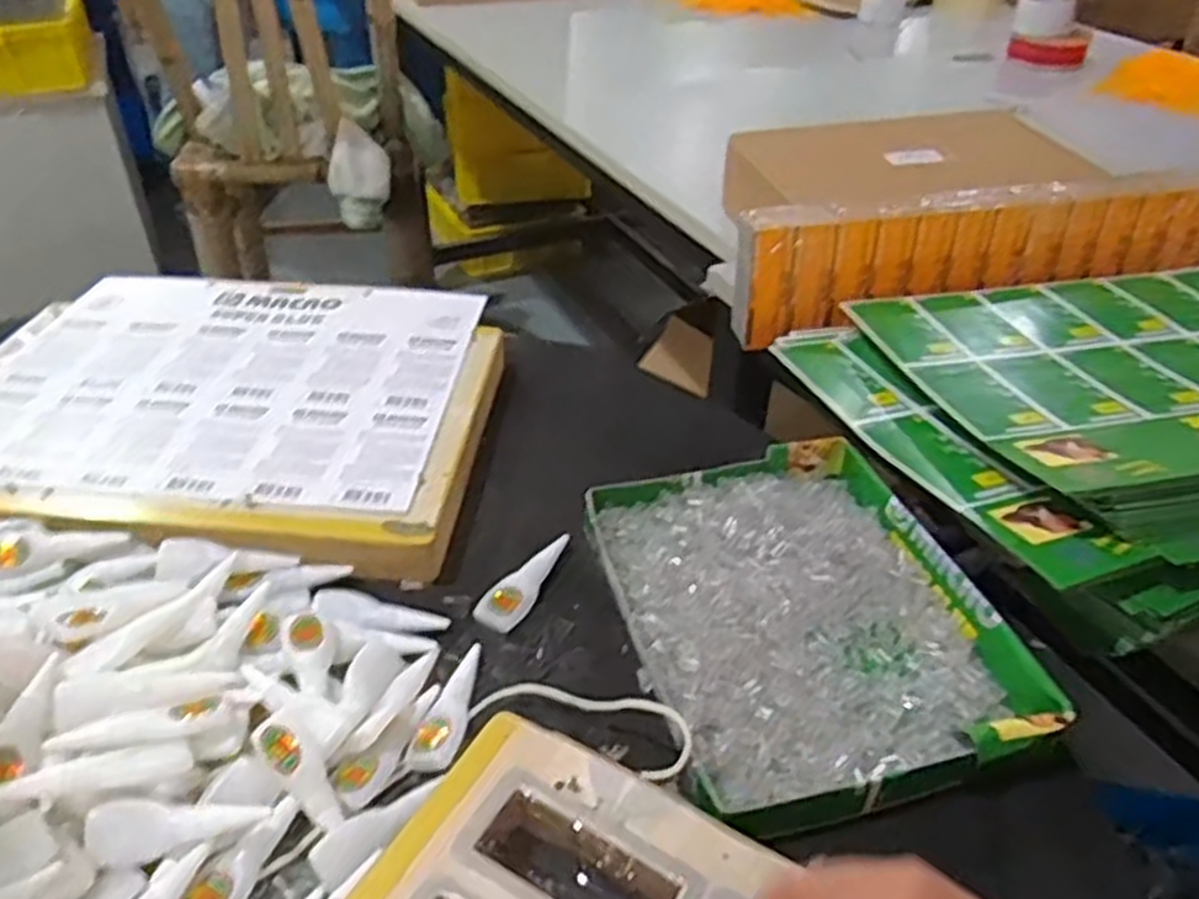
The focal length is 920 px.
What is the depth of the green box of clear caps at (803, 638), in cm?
57.7
